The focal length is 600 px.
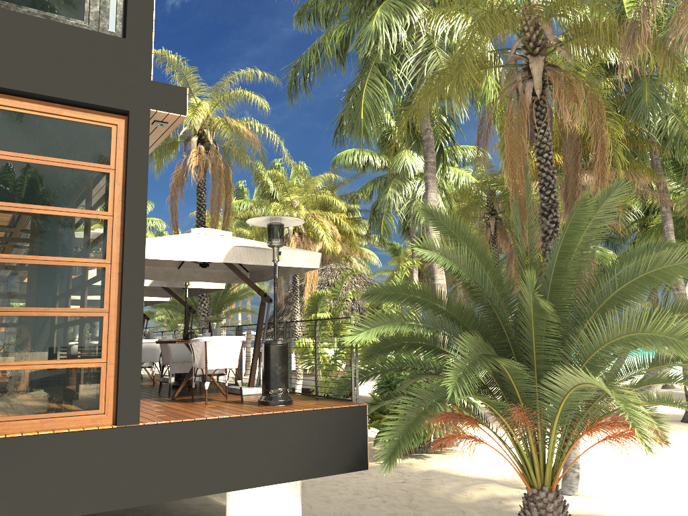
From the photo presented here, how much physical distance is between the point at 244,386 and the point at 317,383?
4.51 feet

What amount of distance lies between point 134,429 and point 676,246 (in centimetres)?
697

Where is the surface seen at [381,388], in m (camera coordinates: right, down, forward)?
(0.86, 3.27, 13.71)

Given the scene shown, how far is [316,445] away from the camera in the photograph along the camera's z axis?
6.31 m

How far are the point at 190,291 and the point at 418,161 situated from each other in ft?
64.9

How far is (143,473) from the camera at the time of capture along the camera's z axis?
5.35 meters

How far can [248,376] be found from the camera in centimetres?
4748

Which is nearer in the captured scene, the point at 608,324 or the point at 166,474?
the point at 166,474

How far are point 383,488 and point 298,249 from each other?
468 centimetres

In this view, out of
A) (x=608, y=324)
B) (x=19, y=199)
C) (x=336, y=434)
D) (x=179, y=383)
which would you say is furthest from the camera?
(x=179, y=383)

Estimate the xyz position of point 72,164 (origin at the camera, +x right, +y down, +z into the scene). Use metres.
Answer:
(-2.49, -0.75, 5.46)

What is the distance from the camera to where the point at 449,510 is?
8.64 metres

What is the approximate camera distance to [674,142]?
22.5m

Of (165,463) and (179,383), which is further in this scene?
(179,383)

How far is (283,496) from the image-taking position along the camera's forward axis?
6.20 meters

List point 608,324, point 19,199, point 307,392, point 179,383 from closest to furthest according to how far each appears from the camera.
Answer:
point 19,199 → point 608,324 → point 179,383 → point 307,392

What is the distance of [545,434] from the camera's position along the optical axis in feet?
24.6

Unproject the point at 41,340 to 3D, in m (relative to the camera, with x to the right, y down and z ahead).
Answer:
(-2.60, 0.81, 5.14)

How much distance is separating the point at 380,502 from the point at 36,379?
583 cm

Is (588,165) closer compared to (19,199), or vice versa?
(19,199)

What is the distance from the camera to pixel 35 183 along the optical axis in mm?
5283

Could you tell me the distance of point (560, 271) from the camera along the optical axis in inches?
278

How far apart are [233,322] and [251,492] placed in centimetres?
1941
